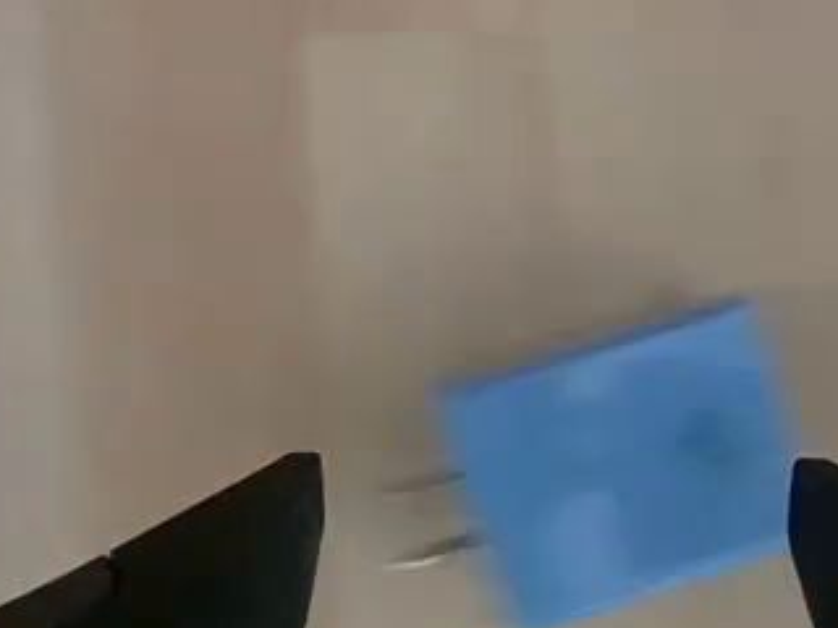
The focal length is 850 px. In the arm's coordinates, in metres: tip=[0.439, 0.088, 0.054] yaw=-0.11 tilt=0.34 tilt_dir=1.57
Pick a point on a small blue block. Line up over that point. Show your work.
Small blue block: pixel (619, 464)
Spot straight below the gripper: (541, 452)
Error right in the image ~ 0.013 m
Error up in the image ~ -0.002 m
Image right, in the arm's axes = (cos(yaw), sin(yaw)) = (cos(-0.11), sin(-0.11)) = (0.994, -0.110)
Image up, in the arm's axes = (-sin(yaw), cos(yaw)) = (0.110, 0.994)
Move = error right * image right + error up * image up = 0.013 * (0.994, -0.110) + (-0.002) * (0.110, 0.994) = (0.013, -0.003) m
Target = tip + move = (0.439, 0.088) + (0.013, -0.003) = (0.452, 0.085) m
Distance to move = sqrt(0.013**2 + (-0.003)**2) = 0.013 m
Lined up already (within 0.02 m)? 0.013 < 0.02, so yes
